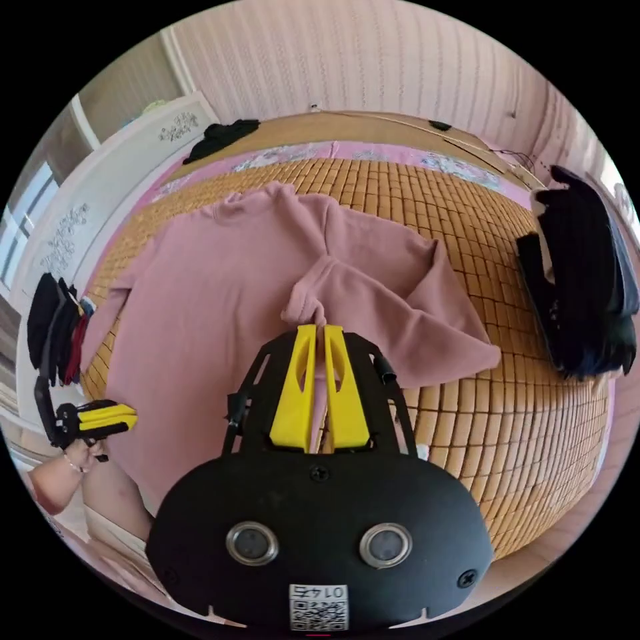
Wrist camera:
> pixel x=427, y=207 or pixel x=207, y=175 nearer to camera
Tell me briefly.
Closer: pixel x=427, y=207
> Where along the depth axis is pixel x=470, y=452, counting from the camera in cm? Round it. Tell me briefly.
Roughly 15 cm.
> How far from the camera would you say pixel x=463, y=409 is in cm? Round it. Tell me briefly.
Around 17 cm.
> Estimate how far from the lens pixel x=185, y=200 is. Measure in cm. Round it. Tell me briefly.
Somewhere near 46 cm.
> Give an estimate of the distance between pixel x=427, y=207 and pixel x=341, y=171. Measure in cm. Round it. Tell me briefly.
22 cm
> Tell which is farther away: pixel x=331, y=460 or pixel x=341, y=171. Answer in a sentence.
My answer is pixel x=341, y=171.
